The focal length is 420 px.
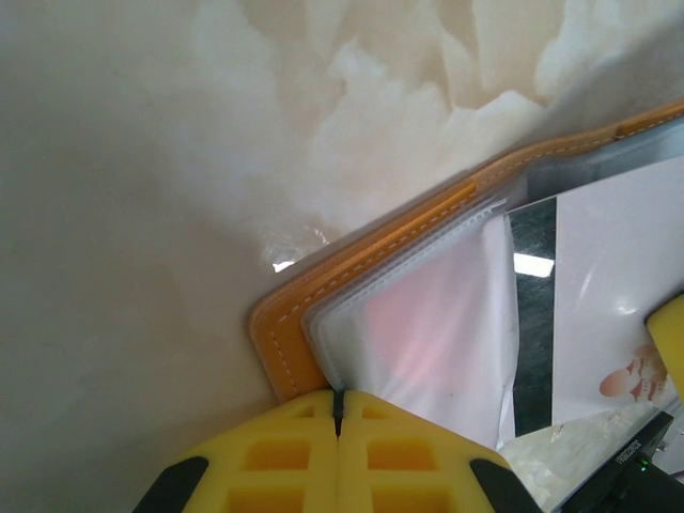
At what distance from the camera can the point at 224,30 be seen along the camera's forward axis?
54 mm

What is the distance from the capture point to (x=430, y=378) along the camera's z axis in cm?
10.1

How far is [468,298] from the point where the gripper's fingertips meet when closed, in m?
0.04

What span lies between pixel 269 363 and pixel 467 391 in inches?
2.29

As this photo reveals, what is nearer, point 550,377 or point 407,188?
point 407,188

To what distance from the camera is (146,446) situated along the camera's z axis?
0.07 m

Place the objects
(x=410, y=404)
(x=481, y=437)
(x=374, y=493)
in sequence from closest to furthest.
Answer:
1. (x=374, y=493)
2. (x=410, y=404)
3. (x=481, y=437)

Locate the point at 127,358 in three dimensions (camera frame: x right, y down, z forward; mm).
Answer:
(-32, 15, 65)

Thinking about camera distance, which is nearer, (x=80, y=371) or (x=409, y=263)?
(x=80, y=371)

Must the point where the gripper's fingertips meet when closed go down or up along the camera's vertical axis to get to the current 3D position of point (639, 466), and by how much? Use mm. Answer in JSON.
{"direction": "down", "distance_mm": 147}

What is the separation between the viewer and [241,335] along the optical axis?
0.248 ft

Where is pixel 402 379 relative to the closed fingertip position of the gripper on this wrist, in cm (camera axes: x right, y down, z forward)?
(1.5, -0.7, 0.2)

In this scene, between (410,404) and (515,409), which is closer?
(410,404)

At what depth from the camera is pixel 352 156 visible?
0.243 ft

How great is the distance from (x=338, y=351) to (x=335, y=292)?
0.039 ft

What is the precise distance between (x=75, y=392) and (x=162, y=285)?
2.0 cm

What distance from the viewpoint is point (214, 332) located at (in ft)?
0.24

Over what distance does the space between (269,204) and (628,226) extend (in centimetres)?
8.6

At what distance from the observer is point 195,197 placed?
0.200 ft

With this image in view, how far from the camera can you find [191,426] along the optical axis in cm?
7.7

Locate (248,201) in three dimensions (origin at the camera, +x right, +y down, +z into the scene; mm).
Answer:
(-14, -9, 66)

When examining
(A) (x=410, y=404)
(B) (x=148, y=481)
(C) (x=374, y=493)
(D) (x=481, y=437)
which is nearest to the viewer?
(C) (x=374, y=493)

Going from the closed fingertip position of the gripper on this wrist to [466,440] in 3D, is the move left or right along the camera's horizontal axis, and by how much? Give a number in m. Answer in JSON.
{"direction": "right", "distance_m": 0.021}

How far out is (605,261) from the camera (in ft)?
0.34

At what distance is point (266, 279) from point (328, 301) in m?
0.01

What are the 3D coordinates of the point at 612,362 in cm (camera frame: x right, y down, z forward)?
(8.2, 3.0, 12.2)

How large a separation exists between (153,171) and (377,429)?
2.14 inches
